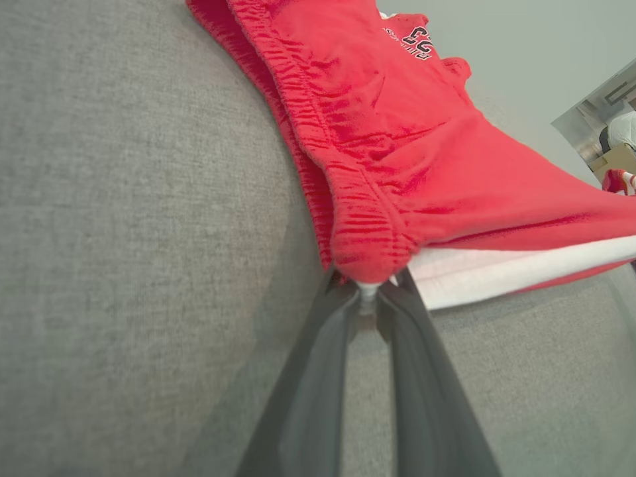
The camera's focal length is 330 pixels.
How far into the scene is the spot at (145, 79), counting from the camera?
13.7 cm

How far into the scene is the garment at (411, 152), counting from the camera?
17.4 cm

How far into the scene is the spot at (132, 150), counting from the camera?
12.1 cm

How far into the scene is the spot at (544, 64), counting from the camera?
82.4 cm

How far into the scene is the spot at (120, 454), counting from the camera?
8.7 cm

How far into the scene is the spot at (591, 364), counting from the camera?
21.2 cm

